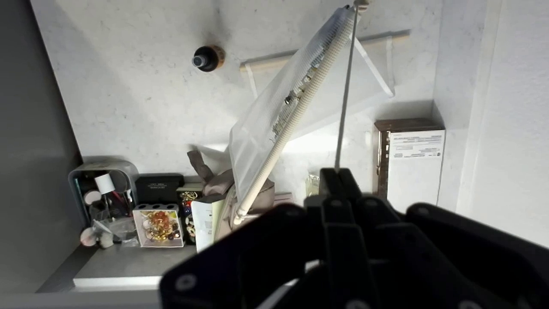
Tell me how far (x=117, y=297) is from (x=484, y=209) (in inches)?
23.25

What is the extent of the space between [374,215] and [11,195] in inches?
28.86

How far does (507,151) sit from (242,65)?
20.02 inches

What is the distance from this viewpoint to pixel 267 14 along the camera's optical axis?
0.64m

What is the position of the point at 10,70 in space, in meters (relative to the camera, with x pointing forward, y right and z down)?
(0.598, -0.507, -0.160)

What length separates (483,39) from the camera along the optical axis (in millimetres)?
501

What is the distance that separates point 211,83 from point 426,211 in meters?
0.64

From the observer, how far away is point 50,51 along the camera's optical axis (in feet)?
2.25

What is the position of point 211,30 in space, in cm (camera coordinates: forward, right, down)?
(65.4, -13.6, -25.9)

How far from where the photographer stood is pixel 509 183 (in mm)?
497

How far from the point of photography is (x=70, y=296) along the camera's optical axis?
275 millimetres

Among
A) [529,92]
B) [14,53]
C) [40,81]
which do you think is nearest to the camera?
[529,92]

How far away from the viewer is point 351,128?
0.73 metres

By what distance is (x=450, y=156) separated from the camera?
25.30 inches

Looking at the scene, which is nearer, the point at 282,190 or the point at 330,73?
the point at 330,73

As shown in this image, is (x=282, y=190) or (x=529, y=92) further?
(x=282, y=190)

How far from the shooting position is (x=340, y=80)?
68.4cm
